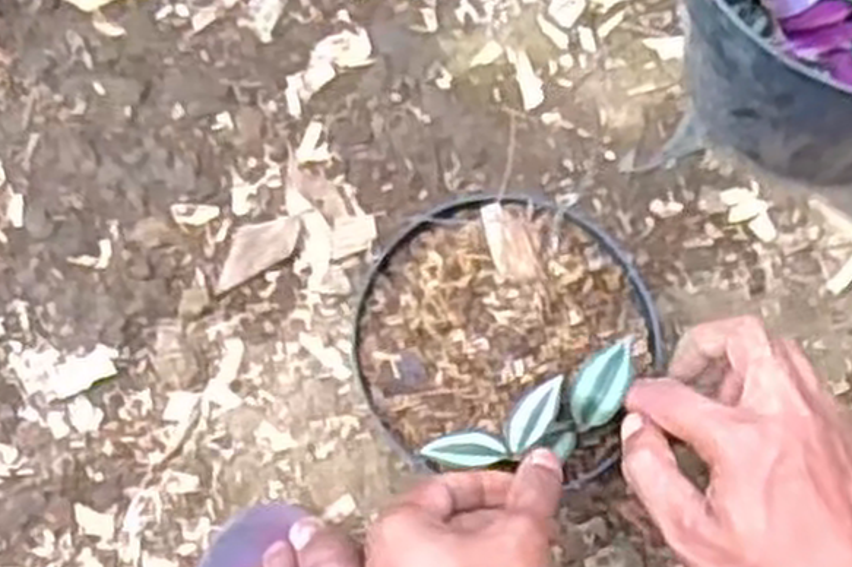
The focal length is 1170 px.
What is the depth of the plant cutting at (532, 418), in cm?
54.5
